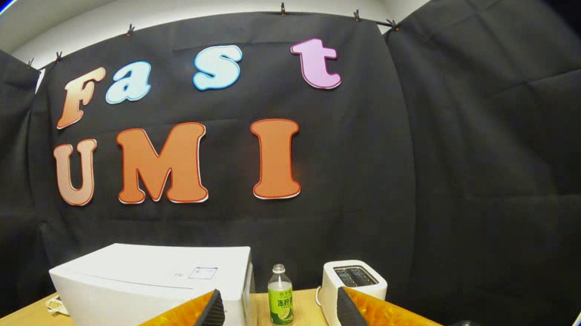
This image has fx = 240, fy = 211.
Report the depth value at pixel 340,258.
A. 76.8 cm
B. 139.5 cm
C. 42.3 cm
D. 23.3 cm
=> A
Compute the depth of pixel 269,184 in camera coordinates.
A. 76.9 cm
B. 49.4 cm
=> A
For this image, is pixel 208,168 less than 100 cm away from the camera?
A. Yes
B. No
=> A
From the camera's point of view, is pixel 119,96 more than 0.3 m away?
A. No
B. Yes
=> B
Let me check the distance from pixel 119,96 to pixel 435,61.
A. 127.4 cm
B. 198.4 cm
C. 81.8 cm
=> A
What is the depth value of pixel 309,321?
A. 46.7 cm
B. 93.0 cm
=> A
